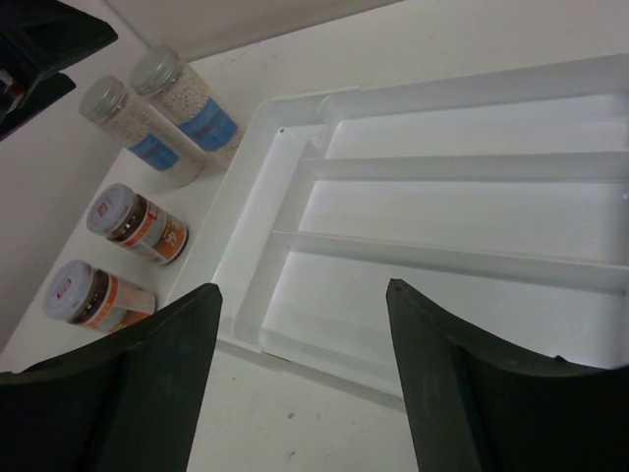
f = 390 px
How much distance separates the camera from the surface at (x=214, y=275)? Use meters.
0.418 m
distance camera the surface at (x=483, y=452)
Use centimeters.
6.8 cm
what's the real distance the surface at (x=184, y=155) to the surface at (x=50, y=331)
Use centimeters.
31.6 cm
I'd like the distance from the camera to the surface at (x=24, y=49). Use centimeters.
22.6 cm
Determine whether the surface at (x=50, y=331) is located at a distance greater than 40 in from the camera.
no
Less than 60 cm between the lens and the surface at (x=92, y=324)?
yes
